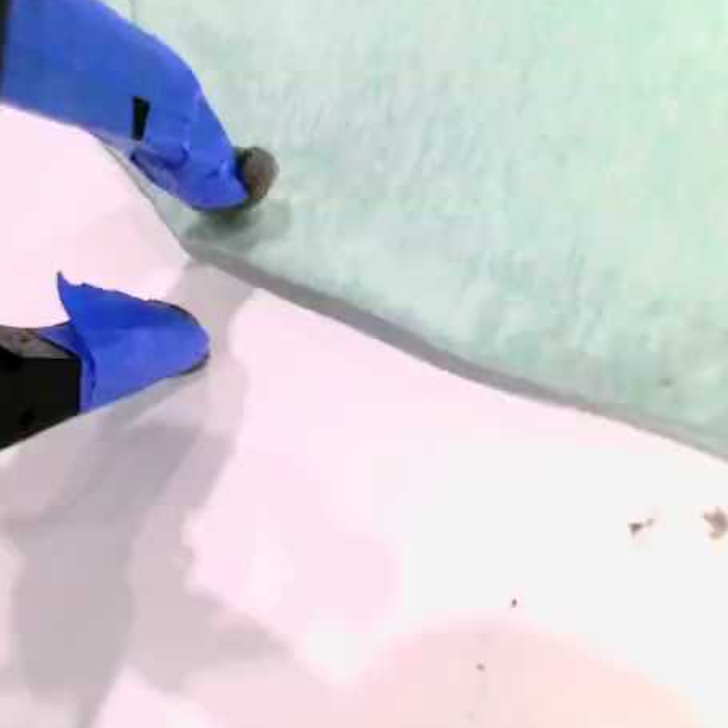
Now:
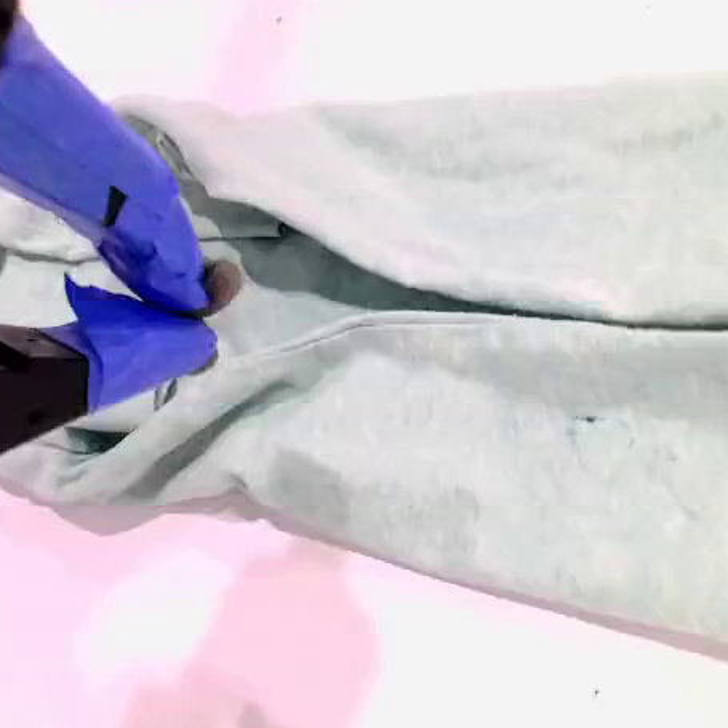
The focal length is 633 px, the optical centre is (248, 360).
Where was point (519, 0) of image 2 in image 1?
out of view
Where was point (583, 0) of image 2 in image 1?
out of view
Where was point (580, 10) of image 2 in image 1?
out of view
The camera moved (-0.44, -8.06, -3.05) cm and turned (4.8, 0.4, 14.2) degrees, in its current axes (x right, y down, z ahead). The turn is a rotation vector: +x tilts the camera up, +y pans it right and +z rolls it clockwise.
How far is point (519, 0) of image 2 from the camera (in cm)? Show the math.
Match in image 1: out of view, so can't triangulate
Estimated depth ≈ 18.6 cm
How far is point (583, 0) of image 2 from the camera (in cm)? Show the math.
Match in image 1: out of view, so can't triangulate
Estimated depth ≈ 17.5 cm
